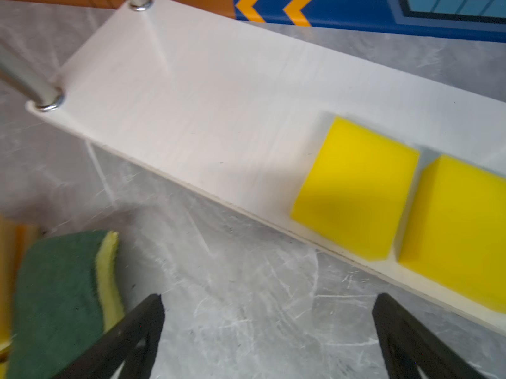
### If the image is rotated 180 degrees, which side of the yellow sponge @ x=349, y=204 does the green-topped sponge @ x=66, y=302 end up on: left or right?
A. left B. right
B

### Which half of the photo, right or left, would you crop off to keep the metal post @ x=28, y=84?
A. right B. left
A

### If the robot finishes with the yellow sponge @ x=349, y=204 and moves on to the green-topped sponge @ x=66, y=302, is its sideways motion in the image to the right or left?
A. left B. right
A

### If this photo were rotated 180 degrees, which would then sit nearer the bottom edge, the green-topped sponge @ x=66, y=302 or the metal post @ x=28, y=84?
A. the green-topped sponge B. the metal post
B

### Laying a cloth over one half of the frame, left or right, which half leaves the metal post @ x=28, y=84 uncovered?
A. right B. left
A

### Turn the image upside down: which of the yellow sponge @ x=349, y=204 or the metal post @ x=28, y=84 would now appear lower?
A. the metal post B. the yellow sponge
A

